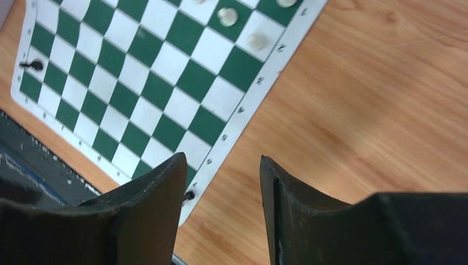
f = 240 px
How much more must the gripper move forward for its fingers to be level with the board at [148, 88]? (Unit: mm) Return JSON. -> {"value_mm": 140}
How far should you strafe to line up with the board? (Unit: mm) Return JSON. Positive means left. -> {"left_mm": 94}
